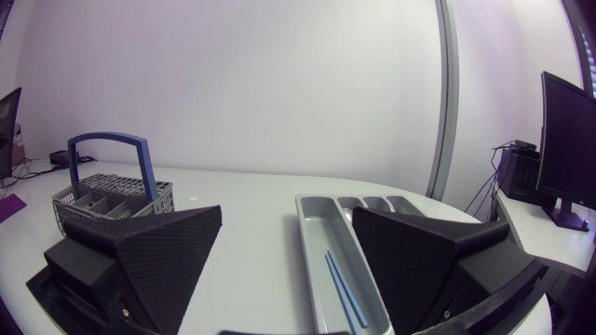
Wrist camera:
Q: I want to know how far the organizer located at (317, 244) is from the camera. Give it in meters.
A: Looks like 0.382 m.
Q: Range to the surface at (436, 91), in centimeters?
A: Approximately 75.9 cm.
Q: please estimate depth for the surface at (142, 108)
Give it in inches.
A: The camera is 29.1 in from the surface at (142, 108).
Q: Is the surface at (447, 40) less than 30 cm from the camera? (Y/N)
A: N.
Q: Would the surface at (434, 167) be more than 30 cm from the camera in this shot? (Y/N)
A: Y.
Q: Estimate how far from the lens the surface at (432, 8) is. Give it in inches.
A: Close to 25.9 in.
